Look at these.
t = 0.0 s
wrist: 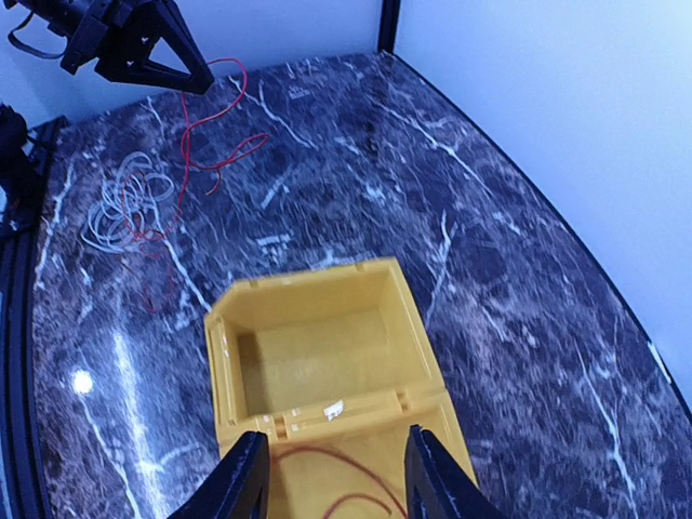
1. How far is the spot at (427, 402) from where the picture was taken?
24.8 centimeters
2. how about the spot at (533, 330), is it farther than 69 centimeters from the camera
No
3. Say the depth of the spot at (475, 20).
50.9 centimeters
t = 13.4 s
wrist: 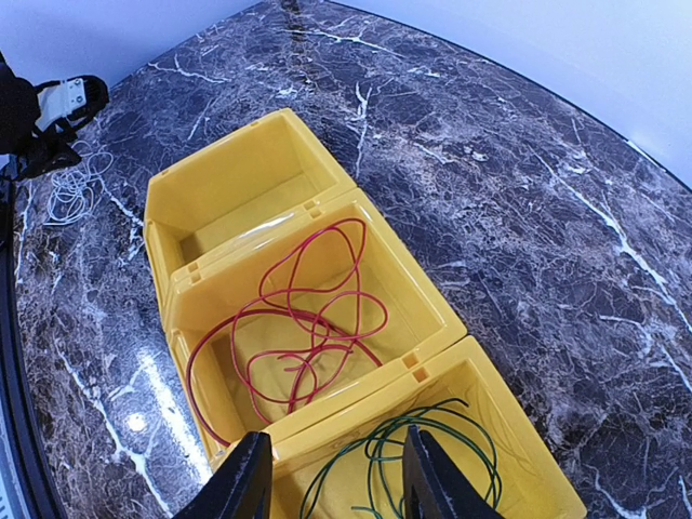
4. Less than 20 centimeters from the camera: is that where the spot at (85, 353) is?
No
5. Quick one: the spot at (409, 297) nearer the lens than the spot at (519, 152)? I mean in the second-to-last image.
Yes
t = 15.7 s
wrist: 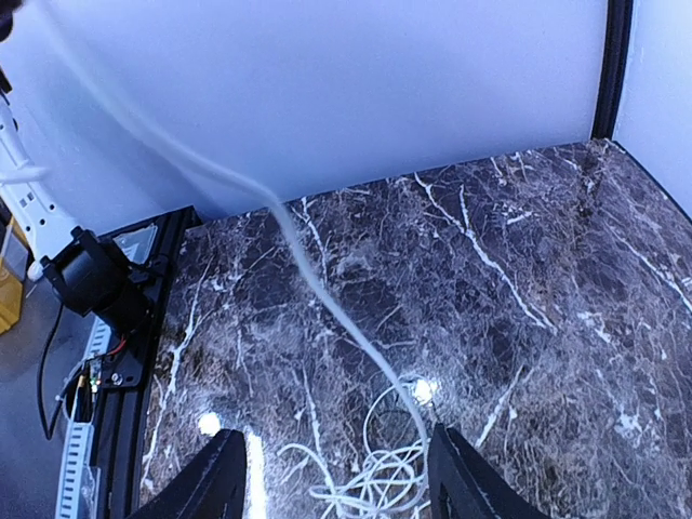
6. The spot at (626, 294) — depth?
30.7 centimeters
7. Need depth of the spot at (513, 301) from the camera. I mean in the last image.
34.2 centimeters
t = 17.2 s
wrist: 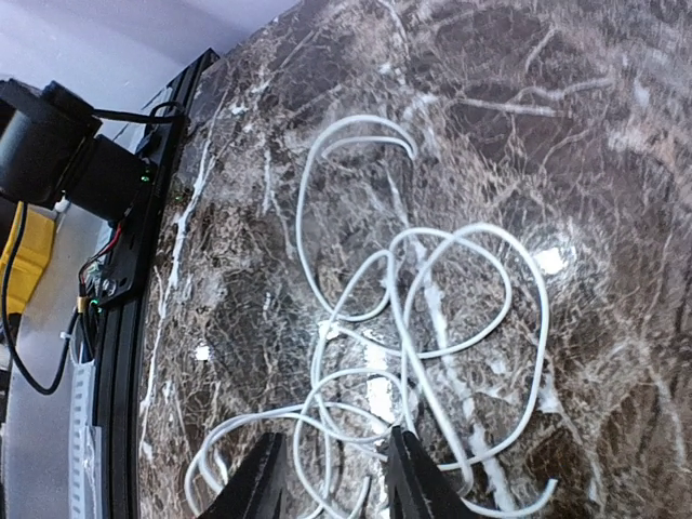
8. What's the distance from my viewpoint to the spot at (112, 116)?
24.8 centimeters
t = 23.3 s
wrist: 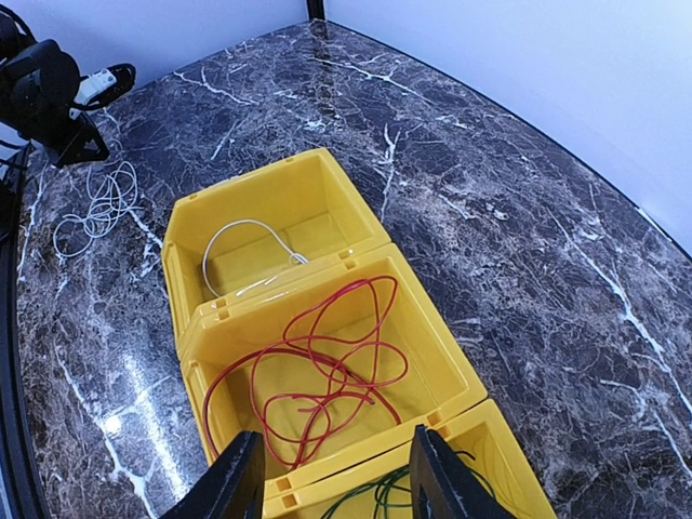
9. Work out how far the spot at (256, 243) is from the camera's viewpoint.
35.5 centimeters
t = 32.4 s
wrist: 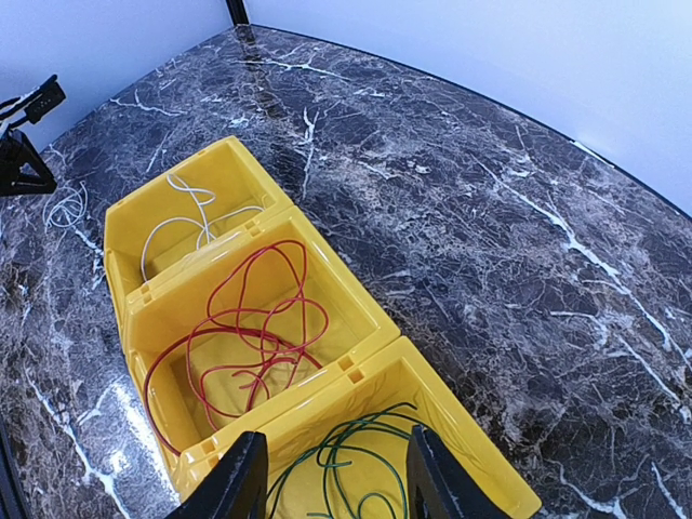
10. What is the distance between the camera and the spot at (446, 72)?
49.1 centimeters
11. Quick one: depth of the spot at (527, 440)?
21.6 centimeters
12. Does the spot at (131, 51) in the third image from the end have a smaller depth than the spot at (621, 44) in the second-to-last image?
No
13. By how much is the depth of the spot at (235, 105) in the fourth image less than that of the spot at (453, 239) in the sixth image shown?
4.8 centimeters
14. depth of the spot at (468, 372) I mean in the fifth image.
19.7 centimeters
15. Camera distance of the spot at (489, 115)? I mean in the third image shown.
49.0 centimeters
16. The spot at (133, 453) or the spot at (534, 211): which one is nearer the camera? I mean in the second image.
The spot at (133, 453)
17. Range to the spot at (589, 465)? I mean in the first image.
28.1 centimeters
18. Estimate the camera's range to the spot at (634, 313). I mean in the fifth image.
27.8 centimeters
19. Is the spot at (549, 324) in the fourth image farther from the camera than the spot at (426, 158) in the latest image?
No
